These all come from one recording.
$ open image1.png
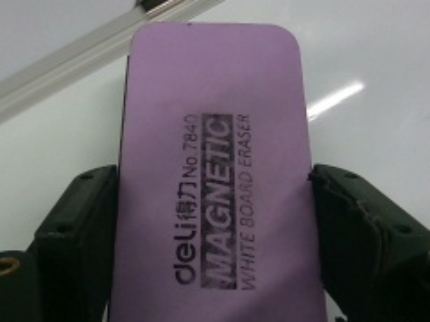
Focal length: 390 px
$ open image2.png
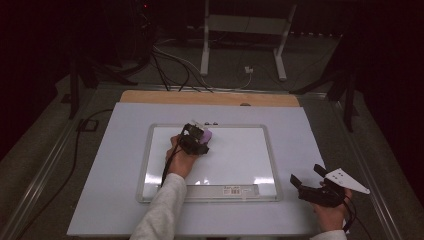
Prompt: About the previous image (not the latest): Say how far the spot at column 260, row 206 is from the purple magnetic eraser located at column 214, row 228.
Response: 1.2 cm

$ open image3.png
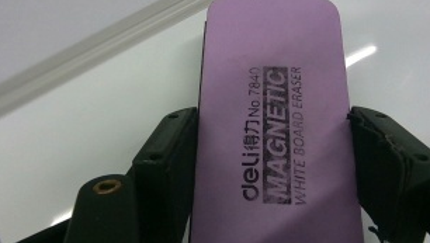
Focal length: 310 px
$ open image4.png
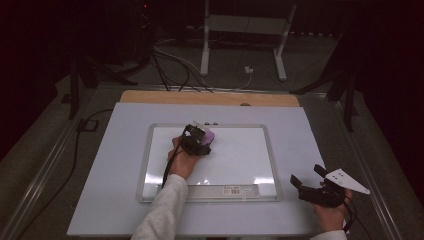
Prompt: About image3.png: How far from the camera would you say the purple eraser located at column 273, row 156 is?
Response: 8.5 cm

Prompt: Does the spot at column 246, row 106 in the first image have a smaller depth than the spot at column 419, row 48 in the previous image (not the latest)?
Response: yes

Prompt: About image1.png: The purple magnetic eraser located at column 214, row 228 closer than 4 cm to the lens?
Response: no

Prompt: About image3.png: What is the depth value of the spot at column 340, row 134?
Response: 8.5 cm

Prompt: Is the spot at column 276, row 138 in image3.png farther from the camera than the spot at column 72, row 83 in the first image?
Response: no

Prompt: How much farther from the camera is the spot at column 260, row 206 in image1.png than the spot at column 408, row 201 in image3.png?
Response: 2.5 cm

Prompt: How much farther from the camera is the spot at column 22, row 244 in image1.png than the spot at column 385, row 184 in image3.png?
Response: 5.8 cm

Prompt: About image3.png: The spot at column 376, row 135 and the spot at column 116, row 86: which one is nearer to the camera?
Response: the spot at column 376, row 135

